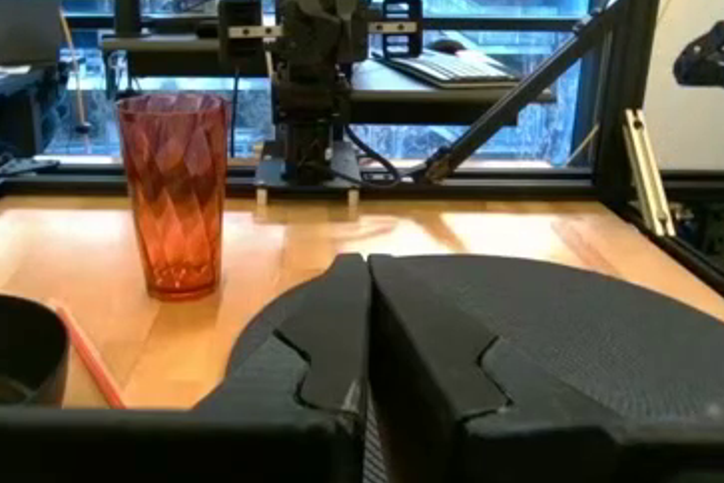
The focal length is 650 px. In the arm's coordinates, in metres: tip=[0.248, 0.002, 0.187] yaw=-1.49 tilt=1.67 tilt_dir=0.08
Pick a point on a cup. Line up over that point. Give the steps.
Cup: pixel (172, 124)
Going straight down, the gripper lands: below the picture
Gap right in the picture ≈ -0.108 m
Gap up in the picture ≈ 0.380 m
Picture right, in the arm's axes = (cos(yaw), sin(yaw)) = (cos(-1.49), sin(-1.49)) = (0.081, -0.997)
Picture up, in the arm's axes = (-sin(yaw), cos(yaw)) = (0.997, 0.081)
Move = gap right × picture right + gap up × picture up = -0.108 × (0.081, -0.997) + 0.380 × (0.997, 0.081) = (0.370, 0.138) m
New position = tip + move = (0.248, 0.002) + (0.370, 0.138) = (0.618, 0.140) m
Length of the move = √(0.370² + 0.138²) = 0.395 m
Already lined up (within 0.02 m)? 0.395 ≥ 0.02, so no
